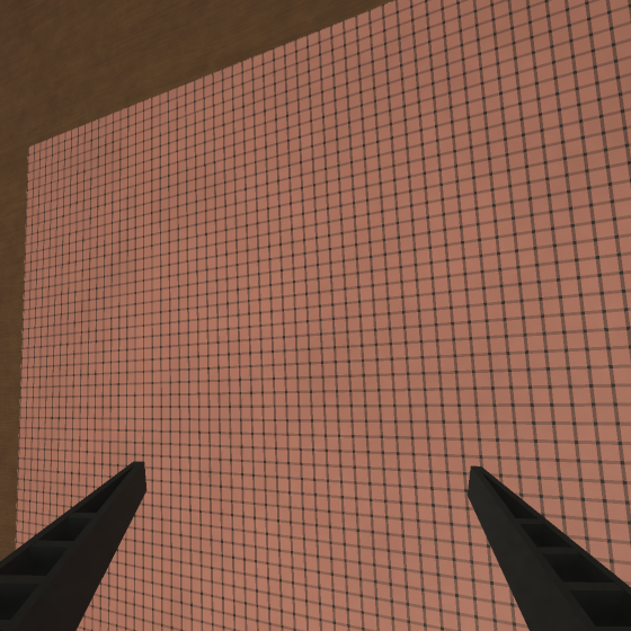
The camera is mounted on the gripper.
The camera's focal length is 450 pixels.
Question: What is the distance between the point at 579,266 and the point at 141,24, measured point to point?
(A) 37 inches (B) 78 inches
Answer: B

Question: Give an estimate of the distance between the point at 581,275 and the point at 414,242.
(A) 2 inches (B) 3 inches (C) 1 inch
Answer: B

Question: please estimate depth for the point at 581,275
(A) 15 inches (B) 26 inches (C) 9 inches
Answer: C

